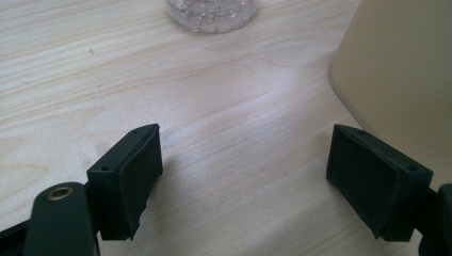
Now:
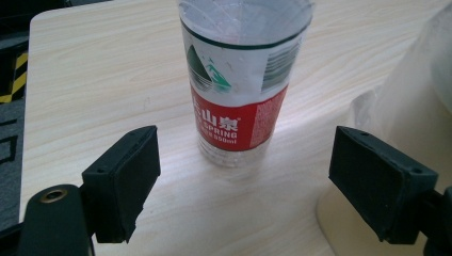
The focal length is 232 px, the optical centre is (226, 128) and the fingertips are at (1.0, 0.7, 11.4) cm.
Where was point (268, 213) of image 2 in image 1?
[263, 81]
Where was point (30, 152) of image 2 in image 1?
out of view
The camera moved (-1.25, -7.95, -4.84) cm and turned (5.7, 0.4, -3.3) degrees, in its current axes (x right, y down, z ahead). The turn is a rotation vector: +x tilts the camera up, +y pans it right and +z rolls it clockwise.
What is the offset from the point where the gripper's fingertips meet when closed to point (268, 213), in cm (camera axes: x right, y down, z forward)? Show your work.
In image 1: (263, 81)
Lens distortion: small
With the camera's turn undone = (263, 81) rotated by (-5.7, -0.4, 3.3) degrees = (263, 107)
Parallax in y = 107 - 213 = -106 px
Pixels from centre = 107 - 128 = -21 px
Depth = (focal length × move down - pixels from centre × move ahead) / parallax = (232 × (-7.95) - (-21) × (-4.84)) / (-106) = (-1844.4 - 101.64) / (-106) = -1946.04 / (-106) = 18.4 cm
Right of the camera = (x - centre x) × depth / focal length = (268 - 226) × 18.4 / 232 = 3.3 cm
Down from the camera = (y - centre y) × depth / focal length = (213 - 128) × 18.4 / 232 = 6.7 cm
Offset = (right, down, depth) - fingertips = (3.3, 6.7, 18.4) - (1.0, 0.7, 11.4) = (2.3, 6.0, 7.0) cm
Between the fingers? no
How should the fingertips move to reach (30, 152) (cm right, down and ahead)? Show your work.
In image 1: out of view, so can't triangulate
Estimated depth ≈ 20.2 cm
Right of the camera = (x - centre x) × depth / focal length = (30 - 226) × 20.2 / 232 = -17.1 cm
Down from the camera = (y - centre y) × depth / focal length = (152 - 128) × 20.2 / 232 = 2.1 cm
Offset = (right, down, depth) - fingertips = (-17.1, 2.1, 20.2) - (1.0, 0.7, 11.4) = (-18.1, 1.4, 8.8) cm
Between the fingers? no
